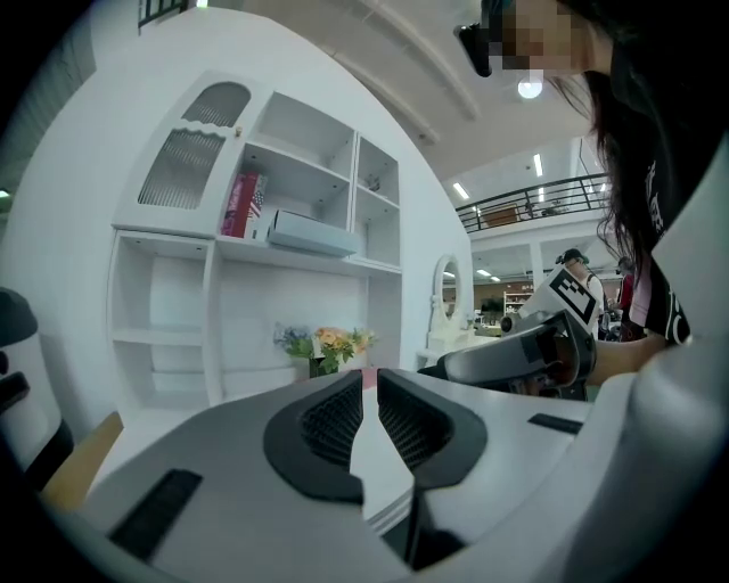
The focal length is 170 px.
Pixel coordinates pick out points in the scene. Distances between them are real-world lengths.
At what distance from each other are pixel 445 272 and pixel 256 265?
1668mm

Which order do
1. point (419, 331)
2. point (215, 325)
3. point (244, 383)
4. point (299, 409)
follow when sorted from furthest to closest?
1. point (419, 331)
2. point (244, 383)
3. point (215, 325)
4. point (299, 409)

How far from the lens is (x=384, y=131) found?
1176mm

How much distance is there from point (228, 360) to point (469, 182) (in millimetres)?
6389

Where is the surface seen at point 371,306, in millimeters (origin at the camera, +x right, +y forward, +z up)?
(26, 913, -95)

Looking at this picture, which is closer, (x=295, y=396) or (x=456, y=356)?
(x=295, y=396)

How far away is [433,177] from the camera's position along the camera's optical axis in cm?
167.0

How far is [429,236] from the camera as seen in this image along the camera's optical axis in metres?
1.448

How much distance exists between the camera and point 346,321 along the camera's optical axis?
86.9 cm

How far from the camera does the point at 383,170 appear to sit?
877mm

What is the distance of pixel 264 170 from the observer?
501 millimetres

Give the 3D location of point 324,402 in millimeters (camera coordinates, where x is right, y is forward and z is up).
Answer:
(-21, 73, -55)

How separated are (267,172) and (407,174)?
1.210 meters

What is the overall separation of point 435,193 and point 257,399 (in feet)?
6.793

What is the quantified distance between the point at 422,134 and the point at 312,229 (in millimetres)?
5572

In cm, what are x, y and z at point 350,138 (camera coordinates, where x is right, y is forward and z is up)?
(-7.9, 65.7, 71.5)

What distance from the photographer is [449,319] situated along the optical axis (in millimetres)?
1511

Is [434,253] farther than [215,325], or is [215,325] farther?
[434,253]

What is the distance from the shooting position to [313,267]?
0.686 metres

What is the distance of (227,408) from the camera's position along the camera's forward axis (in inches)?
2.18

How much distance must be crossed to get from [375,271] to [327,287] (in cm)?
24.5

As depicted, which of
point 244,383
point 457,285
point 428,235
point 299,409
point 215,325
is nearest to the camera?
point 299,409

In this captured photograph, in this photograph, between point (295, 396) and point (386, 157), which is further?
point (386, 157)
